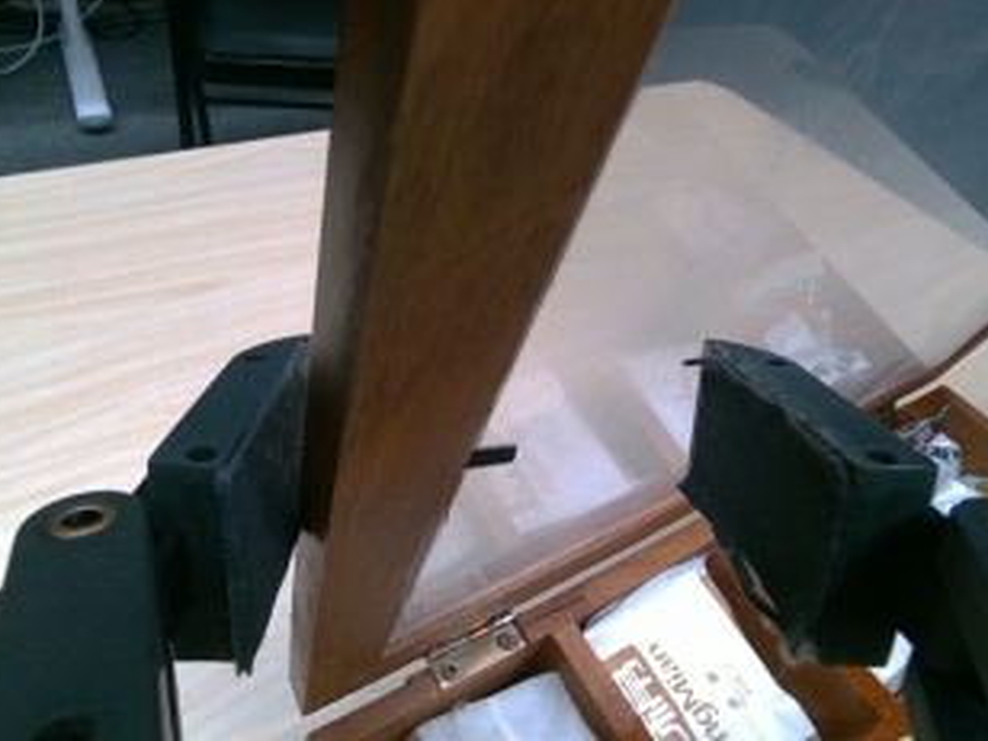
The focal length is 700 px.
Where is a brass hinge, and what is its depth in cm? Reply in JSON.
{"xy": [479, 649], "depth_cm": 16.7}
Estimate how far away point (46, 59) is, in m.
1.638
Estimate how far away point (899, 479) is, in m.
0.068
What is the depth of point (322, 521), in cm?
8.3
